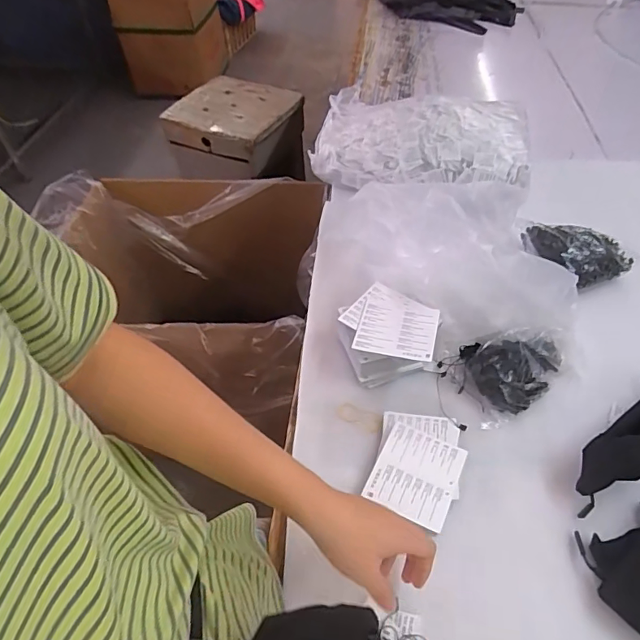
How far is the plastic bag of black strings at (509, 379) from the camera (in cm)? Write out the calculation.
Edge pixels: (457, 392), (556, 343)
Physical size ≈ 14.3 cm
Size in the image = √((556 − 457)² + (392 − 343)²) = 110 px
Focal length ≈ 460 px
Distance = focal length × physical size / size in the image = 460 × 14.3 / 110 = 59.8 cm
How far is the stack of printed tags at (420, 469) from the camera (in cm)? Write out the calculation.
Edge pixels: (443, 418), (412, 522)
Physical size ≈ 12.4 cm
Size in the image = √((443 − 412)² + (522 − 418)²) = 109 px
Distance = focal length × physical size / size in the image = 460 × 12.4 / 109 = 52.3 cm
